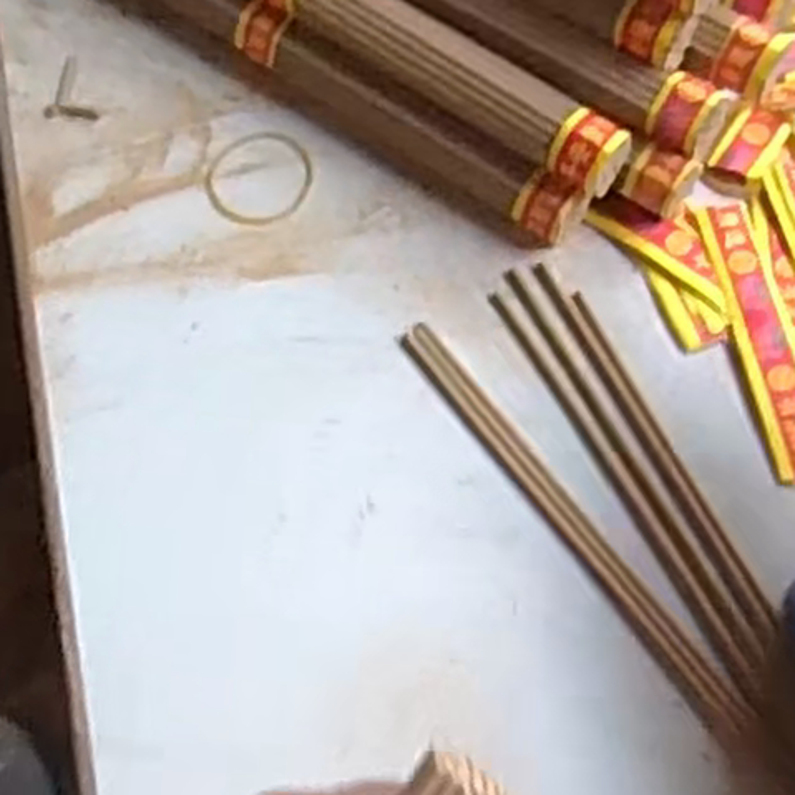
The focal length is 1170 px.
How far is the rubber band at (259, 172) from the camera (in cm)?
49.2
